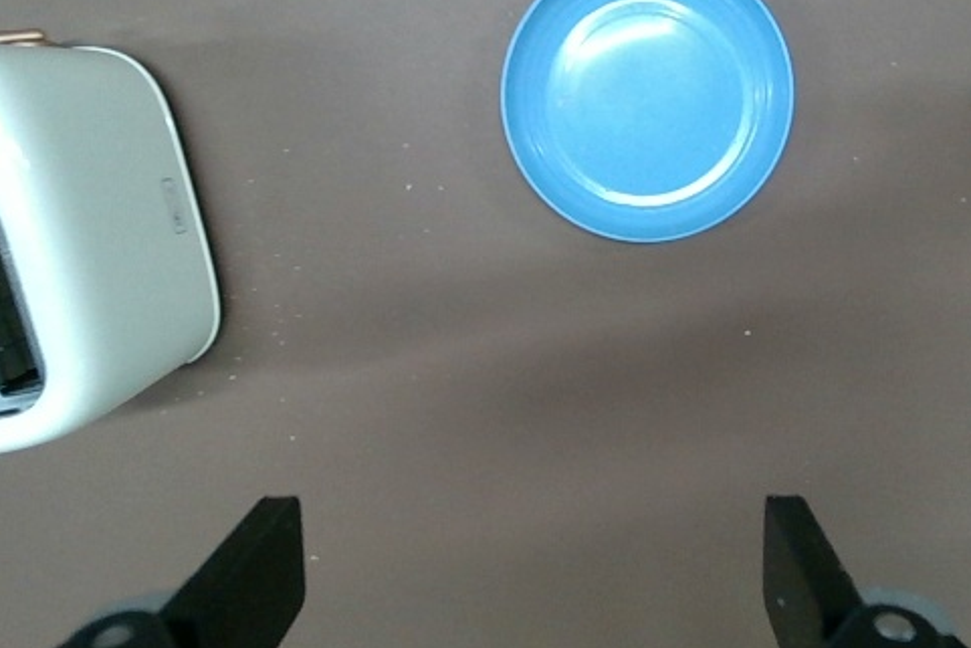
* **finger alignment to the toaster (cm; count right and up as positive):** [-26.6, 0.9]
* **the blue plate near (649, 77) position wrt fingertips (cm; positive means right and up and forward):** [5.3, 12.5, 39.4]
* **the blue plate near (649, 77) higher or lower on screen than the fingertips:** higher
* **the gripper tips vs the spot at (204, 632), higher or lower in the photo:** higher
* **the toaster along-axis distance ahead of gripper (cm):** 25.6
